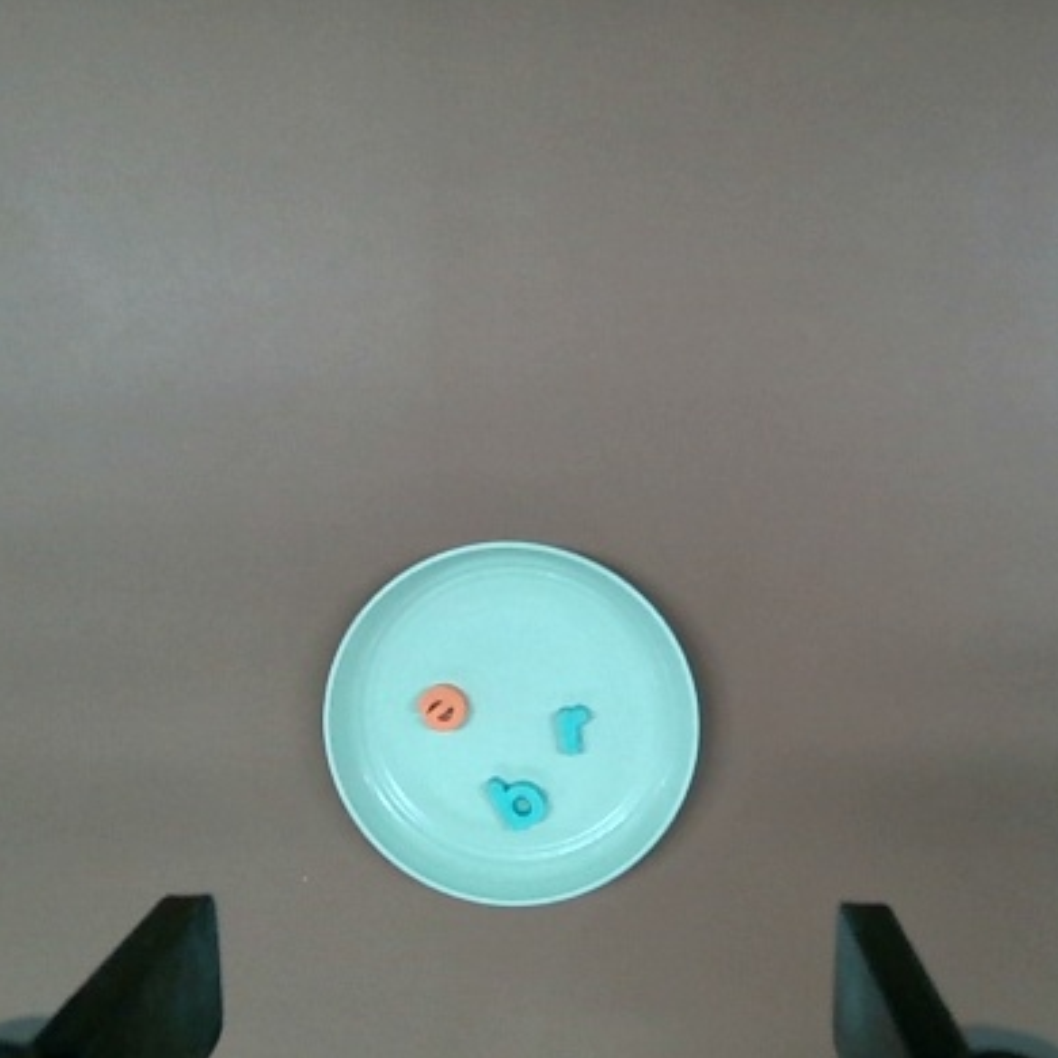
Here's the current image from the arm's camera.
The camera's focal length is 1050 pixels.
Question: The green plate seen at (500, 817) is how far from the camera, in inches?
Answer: 23 inches.

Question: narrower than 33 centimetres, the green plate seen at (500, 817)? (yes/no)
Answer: Yes.

